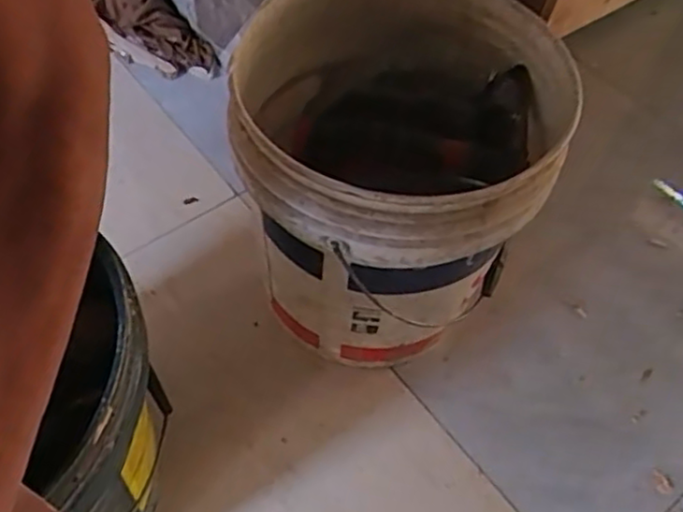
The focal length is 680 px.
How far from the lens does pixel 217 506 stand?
2.194 ft

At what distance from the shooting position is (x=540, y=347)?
779mm

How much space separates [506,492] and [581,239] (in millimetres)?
339

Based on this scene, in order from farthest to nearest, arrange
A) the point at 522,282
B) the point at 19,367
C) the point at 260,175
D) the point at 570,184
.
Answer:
the point at 570,184 > the point at 522,282 > the point at 260,175 > the point at 19,367

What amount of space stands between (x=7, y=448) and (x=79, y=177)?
0.11 m

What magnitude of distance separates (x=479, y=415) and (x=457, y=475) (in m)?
0.07

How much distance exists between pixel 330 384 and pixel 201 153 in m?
0.38

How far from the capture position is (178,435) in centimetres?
70.7

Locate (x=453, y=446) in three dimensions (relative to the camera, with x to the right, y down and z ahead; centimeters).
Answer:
(11.7, 20.0, 71.7)

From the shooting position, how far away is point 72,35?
24.2 cm

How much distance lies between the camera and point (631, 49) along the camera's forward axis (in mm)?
1032

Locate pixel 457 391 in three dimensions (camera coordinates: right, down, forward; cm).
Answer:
(12.6, 14.8, 74.4)

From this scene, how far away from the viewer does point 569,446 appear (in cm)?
71.9

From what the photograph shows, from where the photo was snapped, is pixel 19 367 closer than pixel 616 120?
Yes

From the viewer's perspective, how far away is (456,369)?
0.75m

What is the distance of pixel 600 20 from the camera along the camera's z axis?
1.00 metres

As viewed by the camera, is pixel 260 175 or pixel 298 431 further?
pixel 298 431

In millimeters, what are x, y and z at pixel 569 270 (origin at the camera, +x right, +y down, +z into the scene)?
(274, 17, 831)

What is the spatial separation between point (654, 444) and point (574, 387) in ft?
0.31

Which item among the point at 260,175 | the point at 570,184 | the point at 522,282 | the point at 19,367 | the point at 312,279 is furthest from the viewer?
the point at 570,184

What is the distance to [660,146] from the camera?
3.150 feet

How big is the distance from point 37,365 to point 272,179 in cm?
29.2

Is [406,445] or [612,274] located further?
[612,274]
